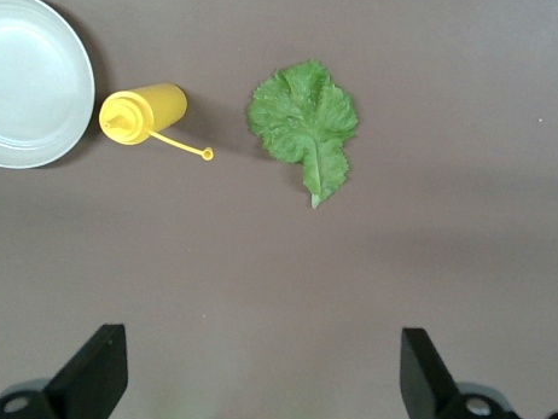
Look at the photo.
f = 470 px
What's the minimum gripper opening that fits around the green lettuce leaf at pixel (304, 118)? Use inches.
6 in.
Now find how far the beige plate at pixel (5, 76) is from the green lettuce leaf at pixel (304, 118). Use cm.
35 cm.
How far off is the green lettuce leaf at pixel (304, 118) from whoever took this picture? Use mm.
530 mm.
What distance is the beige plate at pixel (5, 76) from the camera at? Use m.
0.53 m.
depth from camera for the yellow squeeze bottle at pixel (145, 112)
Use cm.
41 cm.
